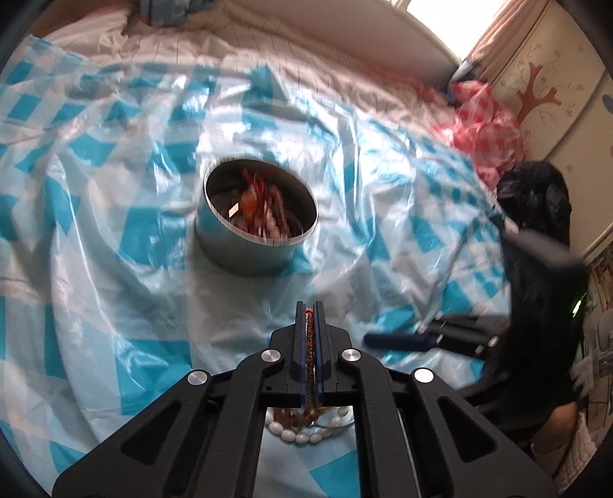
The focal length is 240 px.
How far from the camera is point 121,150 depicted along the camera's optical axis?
186mm

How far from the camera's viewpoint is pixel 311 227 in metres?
0.18

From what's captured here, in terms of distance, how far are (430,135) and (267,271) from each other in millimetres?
795

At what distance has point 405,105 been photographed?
791 mm

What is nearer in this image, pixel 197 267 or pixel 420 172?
pixel 197 267

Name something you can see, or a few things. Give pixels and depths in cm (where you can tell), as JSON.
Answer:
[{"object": "round metal tin", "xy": [256, 224], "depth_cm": 18.8}, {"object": "white bead bracelet", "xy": [303, 435]}, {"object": "black bag", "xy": [536, 192]}, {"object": "pink checked bag", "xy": [486, 126], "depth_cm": 73.2}]

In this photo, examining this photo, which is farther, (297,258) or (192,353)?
(297,258)

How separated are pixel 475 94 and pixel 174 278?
1387 millimetres

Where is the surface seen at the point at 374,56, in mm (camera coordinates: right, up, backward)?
(326, 900, -795)

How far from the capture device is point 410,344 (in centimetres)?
16.0

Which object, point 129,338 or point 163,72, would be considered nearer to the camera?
point 129,338

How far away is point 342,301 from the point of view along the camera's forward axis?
19.8 centimetres

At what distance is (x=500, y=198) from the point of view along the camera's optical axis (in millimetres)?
647

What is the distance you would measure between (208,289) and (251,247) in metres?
0.05

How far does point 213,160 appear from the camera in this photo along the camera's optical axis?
0.758 feet

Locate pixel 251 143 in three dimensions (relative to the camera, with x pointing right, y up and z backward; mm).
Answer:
(-68, 136, -278)

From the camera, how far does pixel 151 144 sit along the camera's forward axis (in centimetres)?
20.5

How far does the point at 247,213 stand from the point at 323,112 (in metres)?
0.33
